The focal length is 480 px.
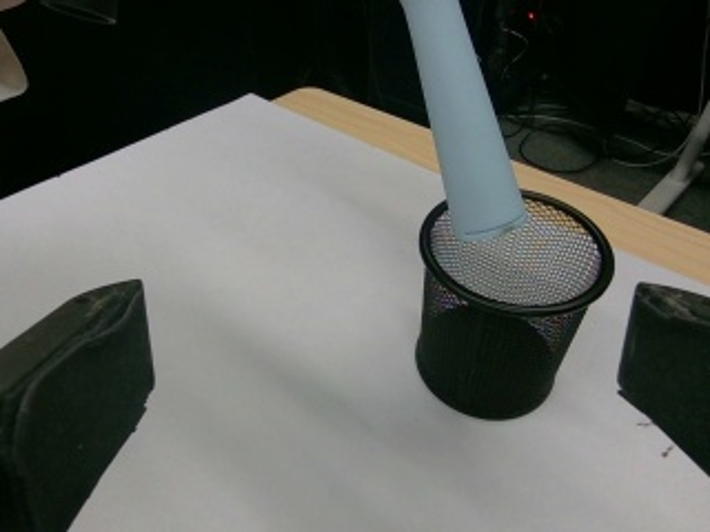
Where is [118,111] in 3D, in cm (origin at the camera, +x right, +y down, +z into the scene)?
(-41.0, -26.8, 82.0)

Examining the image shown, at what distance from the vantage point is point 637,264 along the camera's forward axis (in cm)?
36.1

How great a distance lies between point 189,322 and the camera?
0.33m

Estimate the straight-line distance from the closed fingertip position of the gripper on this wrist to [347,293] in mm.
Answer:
235

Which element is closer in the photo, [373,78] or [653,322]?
[653,322]

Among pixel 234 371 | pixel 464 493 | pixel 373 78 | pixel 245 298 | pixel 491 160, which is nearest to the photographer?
pixel 491 160

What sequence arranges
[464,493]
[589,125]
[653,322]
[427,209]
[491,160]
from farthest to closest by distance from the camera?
[589,125] > [427,209] > [464,493] > [491,160] > [653,322]

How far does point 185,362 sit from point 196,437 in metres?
0.06

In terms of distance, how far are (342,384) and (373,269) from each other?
0.10 metres

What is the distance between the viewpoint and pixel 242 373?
298 millimetres

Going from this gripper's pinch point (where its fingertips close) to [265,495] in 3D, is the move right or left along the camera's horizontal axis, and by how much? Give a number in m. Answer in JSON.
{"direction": "left", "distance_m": 0.051}

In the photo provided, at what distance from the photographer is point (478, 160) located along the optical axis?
0.642ft

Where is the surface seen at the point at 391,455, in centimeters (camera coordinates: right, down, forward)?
(1.9, 10.2, 25.9)

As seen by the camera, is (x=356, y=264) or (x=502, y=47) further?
(x=502, y=47)

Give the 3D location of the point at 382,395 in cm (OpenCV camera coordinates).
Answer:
(1.6, 7.7, 28.6)

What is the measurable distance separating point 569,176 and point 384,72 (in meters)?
0.69

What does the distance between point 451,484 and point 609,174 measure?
1.61 meters

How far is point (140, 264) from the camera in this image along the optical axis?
37.3cm

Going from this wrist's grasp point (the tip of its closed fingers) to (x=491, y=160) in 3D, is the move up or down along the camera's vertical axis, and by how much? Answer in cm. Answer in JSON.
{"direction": "up", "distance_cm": 4.9}

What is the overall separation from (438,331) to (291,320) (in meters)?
0.12

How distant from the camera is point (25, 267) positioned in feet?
1.22

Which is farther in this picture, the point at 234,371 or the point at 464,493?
the point at 234,371

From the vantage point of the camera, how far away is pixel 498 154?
0.20m

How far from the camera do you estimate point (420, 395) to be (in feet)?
0.94

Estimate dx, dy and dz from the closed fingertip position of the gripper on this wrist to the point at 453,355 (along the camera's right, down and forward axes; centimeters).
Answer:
(4.5, 4.0, 13.8)

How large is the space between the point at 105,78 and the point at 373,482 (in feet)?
2.64

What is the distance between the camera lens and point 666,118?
177.3 cm
